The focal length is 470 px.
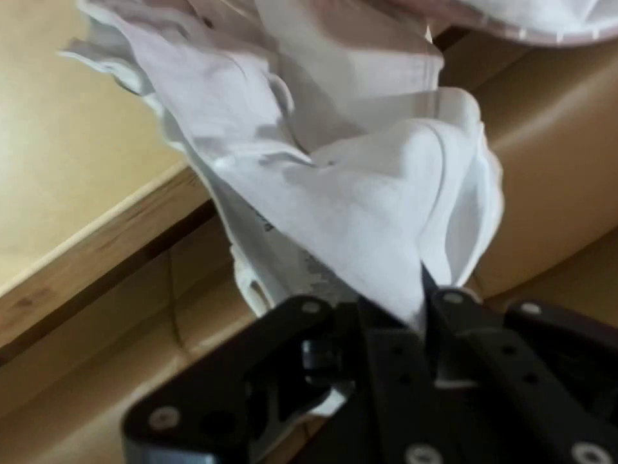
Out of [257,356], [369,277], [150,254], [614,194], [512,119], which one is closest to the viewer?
[257,356]

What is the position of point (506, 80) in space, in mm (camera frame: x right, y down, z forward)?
(381, -291, 911)

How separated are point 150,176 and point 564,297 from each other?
3.184 ft

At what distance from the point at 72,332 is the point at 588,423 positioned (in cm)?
125.7

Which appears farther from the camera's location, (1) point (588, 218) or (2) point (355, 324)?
(1) point (588, 218)

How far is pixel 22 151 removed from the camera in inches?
24.66

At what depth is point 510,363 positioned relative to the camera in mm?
94

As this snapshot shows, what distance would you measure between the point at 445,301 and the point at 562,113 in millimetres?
898

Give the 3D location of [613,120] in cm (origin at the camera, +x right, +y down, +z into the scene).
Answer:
(59.5, -21.7, 92.6)

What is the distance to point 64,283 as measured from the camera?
1.229 metres

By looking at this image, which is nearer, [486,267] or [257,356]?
[257,356]

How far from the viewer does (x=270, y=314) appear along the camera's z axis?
0.119 meters

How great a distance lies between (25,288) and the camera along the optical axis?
3.953 feet

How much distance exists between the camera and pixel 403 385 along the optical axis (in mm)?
88

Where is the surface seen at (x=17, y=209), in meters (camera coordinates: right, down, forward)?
(-0.410, -0.031, 0.664)

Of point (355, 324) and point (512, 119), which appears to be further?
point (512, 119)

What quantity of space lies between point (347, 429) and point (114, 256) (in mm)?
1260

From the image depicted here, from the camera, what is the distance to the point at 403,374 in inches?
3.58

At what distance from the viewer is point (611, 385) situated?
0.105 m

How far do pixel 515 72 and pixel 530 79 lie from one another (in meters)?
0.038

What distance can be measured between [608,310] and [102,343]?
1132mm

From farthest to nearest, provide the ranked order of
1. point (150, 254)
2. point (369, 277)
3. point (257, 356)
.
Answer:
point (150, 254) > point (369, 277) > point (257, 356)

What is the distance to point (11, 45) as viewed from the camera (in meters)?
0.563
